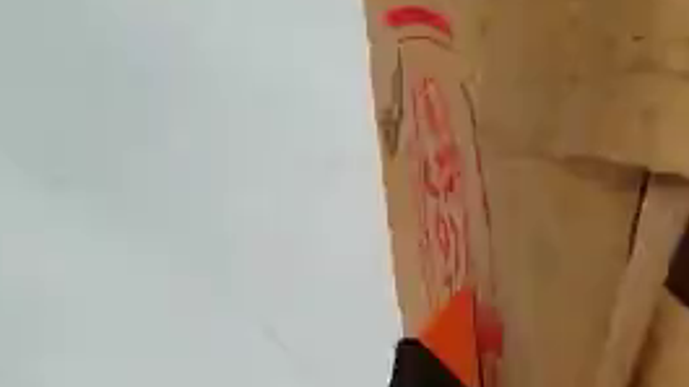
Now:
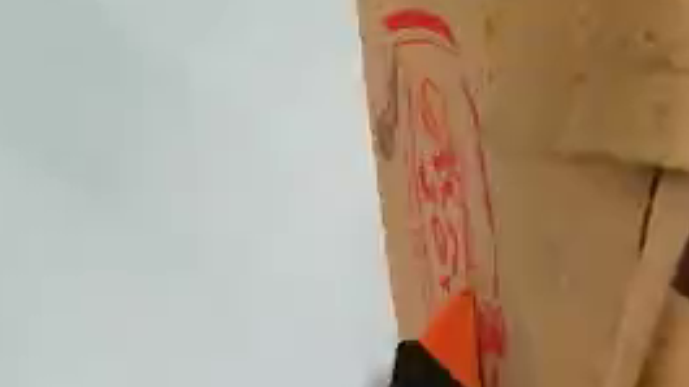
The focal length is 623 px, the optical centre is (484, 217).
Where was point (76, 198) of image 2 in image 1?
[91, 222]
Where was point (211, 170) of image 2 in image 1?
[237, 166]
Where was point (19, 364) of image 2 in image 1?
out of view
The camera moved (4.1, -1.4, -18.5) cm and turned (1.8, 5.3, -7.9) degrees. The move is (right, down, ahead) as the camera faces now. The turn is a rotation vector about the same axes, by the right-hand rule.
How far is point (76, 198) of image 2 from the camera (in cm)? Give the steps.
Match in image 1: (91, 222)
Lens distortion: small
Without the rotation = (91, 222) rotated by (-1.8, -5.3, 7.9) degrees = (8, 181)
Parallax in x = 8 − 76 = -68 px
Pixels from centre = 8 − 484 = -476 px
Depth = (focal length × move right − pixels from centre × move ahead) / parallax = (623 × 4.1 − (-476) × (-18.5)) / (-68) = (2554.3 − 8806) / (-68) = -6251.7 / (-68) = 91.9 cm
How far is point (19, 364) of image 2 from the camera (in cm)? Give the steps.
Match in image 1: out of view, so can't triangulate
Depth by eye ≈ 96.3 cm
